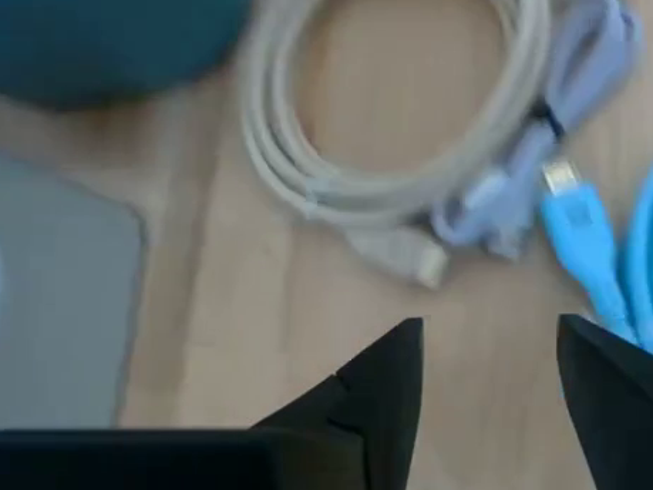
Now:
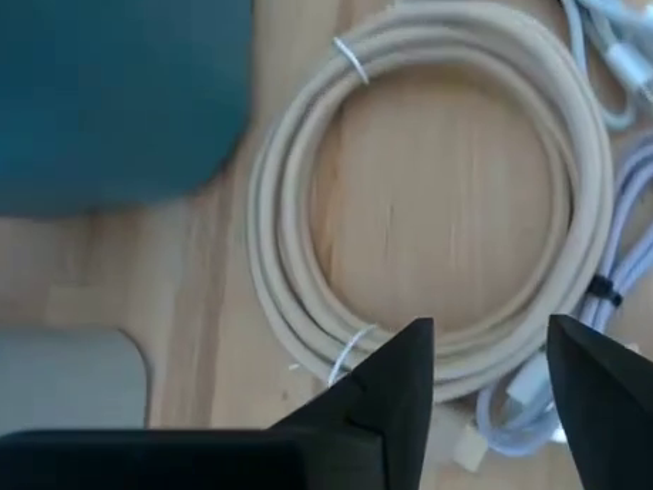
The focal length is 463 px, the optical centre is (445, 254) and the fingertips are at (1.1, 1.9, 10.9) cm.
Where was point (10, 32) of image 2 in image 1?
out of view
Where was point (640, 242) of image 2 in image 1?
[575, 79]
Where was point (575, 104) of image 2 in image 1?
out of view
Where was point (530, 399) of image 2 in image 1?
[480, 205]
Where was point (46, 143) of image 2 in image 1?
out of view
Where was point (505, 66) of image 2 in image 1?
out of view
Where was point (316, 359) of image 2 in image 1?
[297, 195]
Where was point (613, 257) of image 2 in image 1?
[554, 94]
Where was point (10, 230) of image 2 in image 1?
[22, 118]
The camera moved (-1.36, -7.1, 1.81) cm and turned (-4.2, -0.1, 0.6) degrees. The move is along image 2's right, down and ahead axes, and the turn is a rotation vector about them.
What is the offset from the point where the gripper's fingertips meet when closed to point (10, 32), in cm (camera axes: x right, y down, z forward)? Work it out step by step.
Match in image 1: out of view, so can't triangulate
Depth by eye ≈ 9.8 cm
Right of the camera = (x - centre x) · depth / focal length = (10 - 445) · 9.8 / 463 = -9.2 cm
Down from the camera = (y - centre y) · depth / focal length = (32 - 254) · 9.8 / 463 = -4.7 cm
Offset = (right, down, depth) - fingertips = (-9.2, -4.7, 9.8) - (1.1, 1.9, 10.9) = (-10.3, -6.6, -1.1) cm
Would the fingertips close on that exact spot? no
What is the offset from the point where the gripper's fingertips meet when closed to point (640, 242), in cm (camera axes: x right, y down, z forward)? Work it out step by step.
Match in image 1: (575, 79)
Lens distortion: small
Corrected for the turn = (575, 79) rotated by (4.2, 0.1, -0.6) degrees = (578, 38)
Parallax in y = 38 - 242 = -204 px
Pixels from centre = 38 - 254 = -216 px
Depth = (focal length · move down - pixels from centre · move ahead) / parallax = (463 · (-7.1) - (-216) · 1.81) / (-204) = (-3287.3 - (-390.96)) / (-204) = -2896.34 / (-204) = 14.2 cm
Right of the camera = (x - centre x) · depth / focal length = (640 - 445) · 14.2 / 463 = 6.0 cm
Down from the camera = (y - centre y) · depth / focal length = (242 - 254) · 14.2 / 463 = -0.4 cm
Offset = (right, down, depth) - fingertips = (6.0, -0.4, 14.2) - (1.1, 1.9, 10.9) = (4.9, -2.3, 3.3) cm
Would the fingertips close on that exact spot? no
